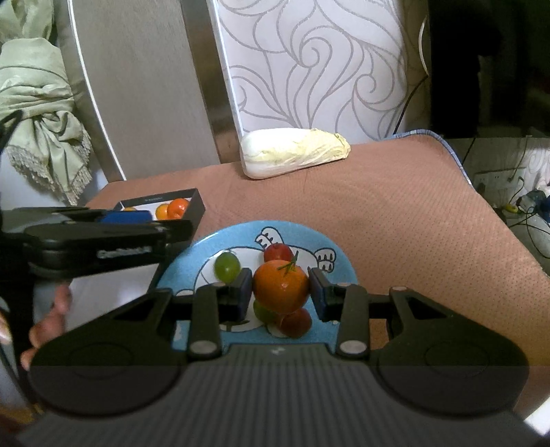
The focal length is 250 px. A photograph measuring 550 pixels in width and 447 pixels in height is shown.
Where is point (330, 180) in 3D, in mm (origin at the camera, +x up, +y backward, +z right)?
(51, -415, 86)

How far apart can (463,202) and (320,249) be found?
0.249 meters

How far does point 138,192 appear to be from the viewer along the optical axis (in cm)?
50.7

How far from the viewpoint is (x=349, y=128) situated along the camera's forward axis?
0.600 metres

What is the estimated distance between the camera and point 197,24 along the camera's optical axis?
0.385m

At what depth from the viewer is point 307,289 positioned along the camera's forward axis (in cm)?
13.4

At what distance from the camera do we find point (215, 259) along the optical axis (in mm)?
293

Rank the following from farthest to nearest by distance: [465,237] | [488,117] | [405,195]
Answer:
1. [488,117]
2. [405,195]
3. [465,237]

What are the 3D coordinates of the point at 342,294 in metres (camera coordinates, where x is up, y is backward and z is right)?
(-0.034, -0.099, 0.026)

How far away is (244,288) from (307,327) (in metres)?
0.120

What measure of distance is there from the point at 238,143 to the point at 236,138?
13mm

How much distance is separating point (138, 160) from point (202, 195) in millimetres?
269

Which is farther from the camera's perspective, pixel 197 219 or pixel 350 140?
pixel 350 140

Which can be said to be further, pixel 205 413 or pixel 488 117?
pixel 488 117

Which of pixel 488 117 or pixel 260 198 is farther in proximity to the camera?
pixel 488 117

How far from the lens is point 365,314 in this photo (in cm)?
7.3

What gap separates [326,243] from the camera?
263mm

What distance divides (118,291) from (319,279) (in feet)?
0.962

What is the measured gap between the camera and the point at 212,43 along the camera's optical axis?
1.346ft

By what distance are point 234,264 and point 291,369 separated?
0.228 metres

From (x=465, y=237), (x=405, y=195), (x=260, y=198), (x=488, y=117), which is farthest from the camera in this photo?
(x=488, y=117)

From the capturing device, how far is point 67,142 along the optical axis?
0.449 metres

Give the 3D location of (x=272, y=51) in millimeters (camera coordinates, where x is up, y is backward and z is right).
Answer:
(350, -483, -14)
